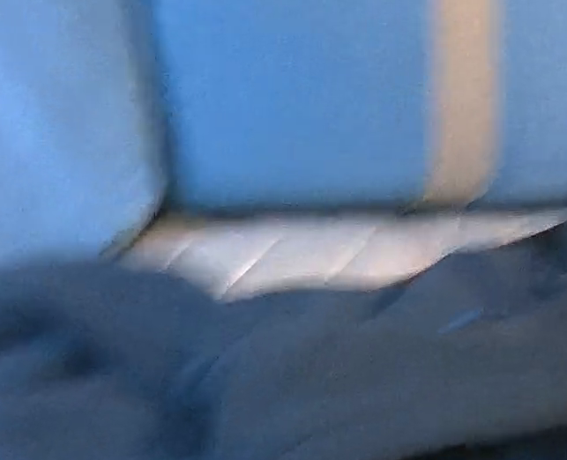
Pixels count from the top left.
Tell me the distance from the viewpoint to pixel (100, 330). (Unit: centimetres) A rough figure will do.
approximately 25cm
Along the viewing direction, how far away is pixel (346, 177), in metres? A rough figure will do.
approximately 0.42m
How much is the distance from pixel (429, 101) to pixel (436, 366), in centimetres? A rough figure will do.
approximately 21cm
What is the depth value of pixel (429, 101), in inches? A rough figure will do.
approximately 16in
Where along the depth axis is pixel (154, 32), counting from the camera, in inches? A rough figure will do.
approximately 15in
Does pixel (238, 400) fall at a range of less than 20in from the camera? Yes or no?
yes
